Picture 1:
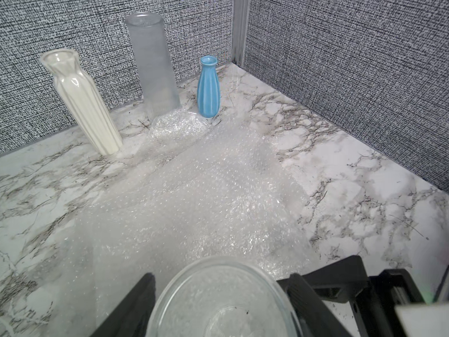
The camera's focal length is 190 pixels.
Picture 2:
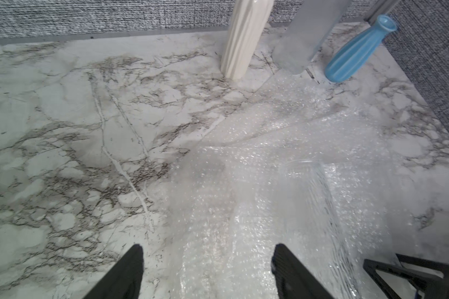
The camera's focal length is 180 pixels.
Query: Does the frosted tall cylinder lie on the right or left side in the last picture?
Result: right
